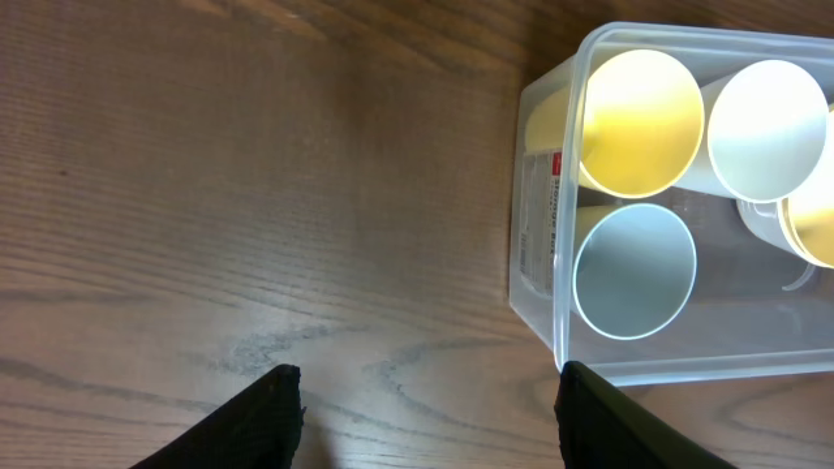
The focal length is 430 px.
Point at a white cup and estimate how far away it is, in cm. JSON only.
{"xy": [635, 259], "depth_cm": 27.2}
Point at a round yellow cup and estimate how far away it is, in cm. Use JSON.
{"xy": [644, 104], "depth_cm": 25.0}
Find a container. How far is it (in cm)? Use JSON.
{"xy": [751, 330], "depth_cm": 36.4}
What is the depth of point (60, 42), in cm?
23.9
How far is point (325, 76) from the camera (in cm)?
27.0
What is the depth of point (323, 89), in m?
0.271
